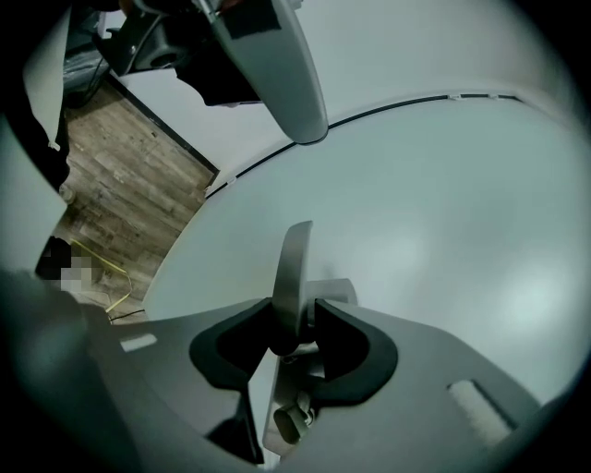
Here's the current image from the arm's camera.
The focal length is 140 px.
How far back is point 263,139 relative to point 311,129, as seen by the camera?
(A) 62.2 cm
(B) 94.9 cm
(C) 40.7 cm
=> A
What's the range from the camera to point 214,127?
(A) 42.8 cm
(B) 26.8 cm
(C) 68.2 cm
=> C
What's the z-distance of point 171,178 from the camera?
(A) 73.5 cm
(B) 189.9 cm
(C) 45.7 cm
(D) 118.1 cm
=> A
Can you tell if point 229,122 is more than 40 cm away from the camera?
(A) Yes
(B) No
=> A
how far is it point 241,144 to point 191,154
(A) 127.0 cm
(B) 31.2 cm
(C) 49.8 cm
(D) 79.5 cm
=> C
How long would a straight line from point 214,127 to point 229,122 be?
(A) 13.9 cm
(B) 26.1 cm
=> A
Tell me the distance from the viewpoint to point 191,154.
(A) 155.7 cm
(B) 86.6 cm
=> B
